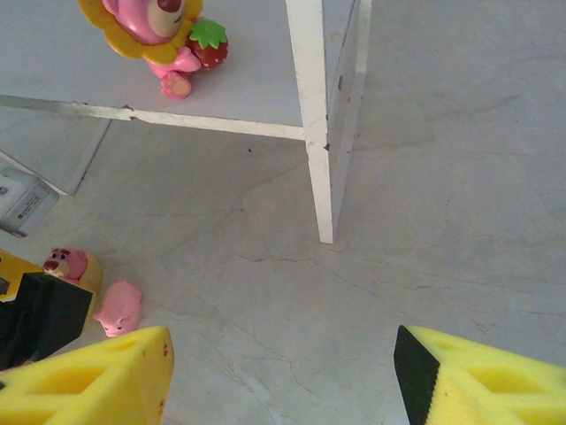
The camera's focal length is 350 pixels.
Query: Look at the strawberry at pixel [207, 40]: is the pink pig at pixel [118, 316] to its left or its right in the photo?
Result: left
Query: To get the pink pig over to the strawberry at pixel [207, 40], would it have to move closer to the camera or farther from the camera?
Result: closer
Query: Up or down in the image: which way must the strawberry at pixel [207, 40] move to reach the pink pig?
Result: down
